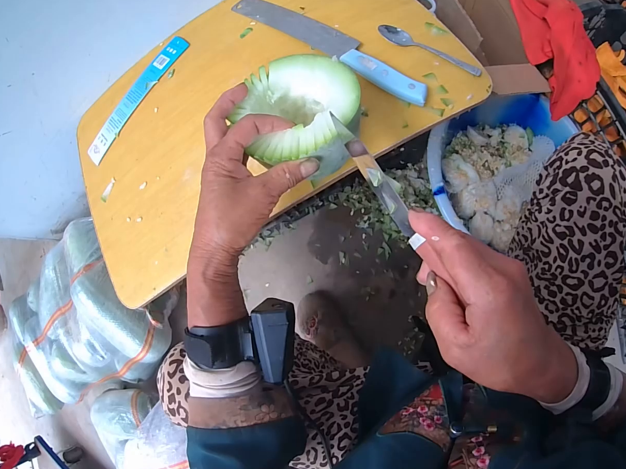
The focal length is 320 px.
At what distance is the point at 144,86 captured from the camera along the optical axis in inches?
16.73

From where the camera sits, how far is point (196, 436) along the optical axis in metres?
0.219

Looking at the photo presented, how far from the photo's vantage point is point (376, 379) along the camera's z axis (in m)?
0.342

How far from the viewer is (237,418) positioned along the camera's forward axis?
229 millimetres

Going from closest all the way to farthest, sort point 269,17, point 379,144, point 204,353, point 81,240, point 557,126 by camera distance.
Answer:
point 204,353
point 379,144
point 269,17
point 557,126
point 81,240

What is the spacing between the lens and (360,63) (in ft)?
1.128

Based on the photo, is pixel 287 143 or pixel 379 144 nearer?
pixel 287 143

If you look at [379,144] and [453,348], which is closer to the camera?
[453,348]

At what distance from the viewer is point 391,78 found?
0.337m

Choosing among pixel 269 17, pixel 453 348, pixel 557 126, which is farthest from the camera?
pixel 557 126

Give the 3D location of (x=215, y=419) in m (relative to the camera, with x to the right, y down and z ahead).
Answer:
(-0.084, 0.151, 0.222)

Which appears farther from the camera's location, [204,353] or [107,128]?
[107,128]

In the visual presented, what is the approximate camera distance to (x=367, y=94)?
0.357 meters

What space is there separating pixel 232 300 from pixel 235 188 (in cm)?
8.9

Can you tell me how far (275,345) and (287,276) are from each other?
0.422 meters

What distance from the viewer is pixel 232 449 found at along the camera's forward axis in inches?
8.47

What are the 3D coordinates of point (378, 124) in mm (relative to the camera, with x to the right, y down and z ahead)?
(75, -130, 353)

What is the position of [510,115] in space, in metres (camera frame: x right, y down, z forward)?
(0.414, -0.266, 0.549)

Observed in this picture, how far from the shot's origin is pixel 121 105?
43.3cm

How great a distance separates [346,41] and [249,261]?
487 millimetres

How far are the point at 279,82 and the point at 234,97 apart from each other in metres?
0.049

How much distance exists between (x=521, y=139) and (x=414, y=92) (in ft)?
1.250

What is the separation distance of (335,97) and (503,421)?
0.303 meters
